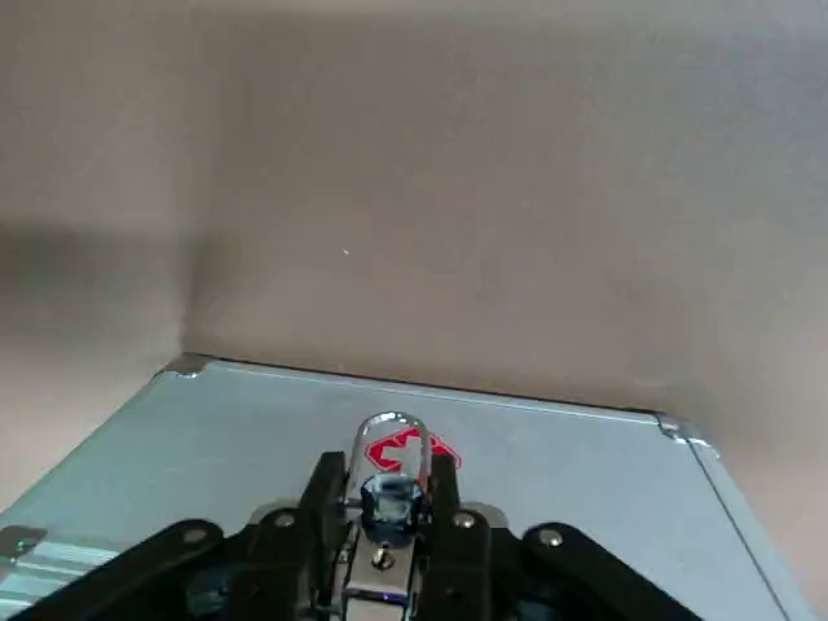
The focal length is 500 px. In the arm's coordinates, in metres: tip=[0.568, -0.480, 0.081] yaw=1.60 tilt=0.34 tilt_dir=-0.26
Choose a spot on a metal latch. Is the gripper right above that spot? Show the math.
Metal latch: at (391, 498)
Where the gripper would land: (389, 480)
Gap right in the image: about 0.004 m
Gap up in the image: about 0.013 m (measured in the arm's xy plane; from this camera angle, the point appears below the landing spot)
Image right, in the arm's axes = (cos(yaw), sin(yaw)) = (cos(1.60), sin(1.60)) = (-0.029, 1.000)
Image up, in the arm's axes = (-sin(yaw), cos(yaw)) = (-1.000, -0.029)
Move = gap right * image right + gap up * image up = 0.004 * (-0.029, 1.000) + 0.013 * (-1.000, -0.029) = (-0.013, 0.004) m
Target = tip + move = (0.568, -0.480) + (-0.013, 0.004) = (0.555, -0.476) m
Length of the move = sqrt((-0.013)^2 + 0.004^2) = 0.014 m
Lined up (within 0.02 m)? 0.014 < 0.02, so yes
